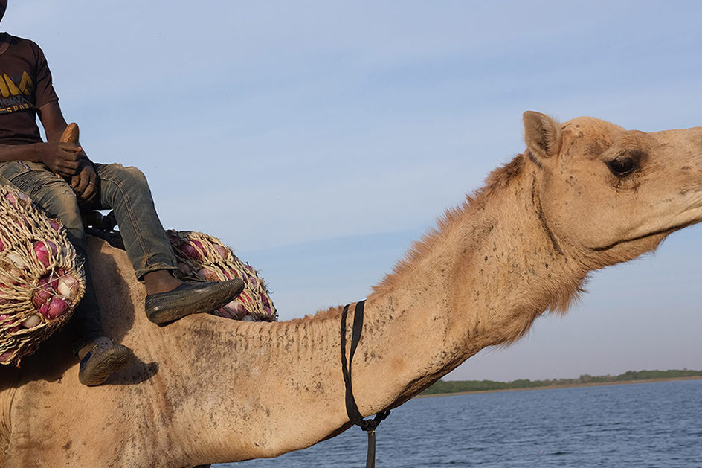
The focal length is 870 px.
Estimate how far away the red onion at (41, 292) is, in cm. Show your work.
Endpoints: (48, 277), (36, 307)
True span ~ 14.9 cm
Apparent span = sqrt((48 - 36)**2 + (307 - 277)**2) = 32 px
Depth = focal length * true span / apparent span = 870 * 14.9 / 32 = 405.1 cm
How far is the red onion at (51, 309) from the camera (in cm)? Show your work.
Endpoints: (43, 317), (65, 300)
True span ~ 12.5 cm
Apparent span = sqrt((65 - 43)**2 + (317 - 300)**2) = 28 px
Depth = focal length * true span / apparent span = 870 * 12.5 / 28 = 388.4 cm
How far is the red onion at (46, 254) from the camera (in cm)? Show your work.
Endpoints: (46, 241), (46, 267)
True span ~ 12.3 cm
Apparent span = 267 - 241 = 26 px
Depth = focal length * true span / apparent span = 870 * 12.3 / 26 = 411.6 cm
